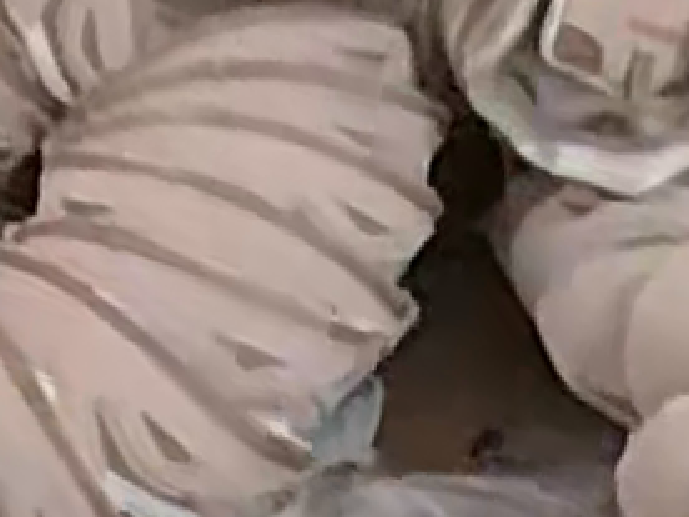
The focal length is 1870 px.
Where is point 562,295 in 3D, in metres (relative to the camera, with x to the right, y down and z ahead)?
(0.091, 0.016, 0.785)

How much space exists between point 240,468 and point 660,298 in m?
0.175

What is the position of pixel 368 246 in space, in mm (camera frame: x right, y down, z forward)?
(10, -5, 771)

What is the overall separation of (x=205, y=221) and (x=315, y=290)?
0.051 m

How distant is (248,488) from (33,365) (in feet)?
0.311

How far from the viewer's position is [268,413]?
707mm

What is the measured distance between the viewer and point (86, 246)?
2.387 ft

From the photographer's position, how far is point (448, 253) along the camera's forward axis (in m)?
0.882

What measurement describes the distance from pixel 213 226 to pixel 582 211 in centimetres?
16.1

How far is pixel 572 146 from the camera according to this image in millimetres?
816

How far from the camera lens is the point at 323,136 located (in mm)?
775

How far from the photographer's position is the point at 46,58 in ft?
2.694

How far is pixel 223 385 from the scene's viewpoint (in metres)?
0.703

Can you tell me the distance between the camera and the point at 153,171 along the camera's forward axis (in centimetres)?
75.1

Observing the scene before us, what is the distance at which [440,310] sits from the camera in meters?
0.887

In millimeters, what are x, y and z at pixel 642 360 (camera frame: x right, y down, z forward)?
(116, 40, 734)
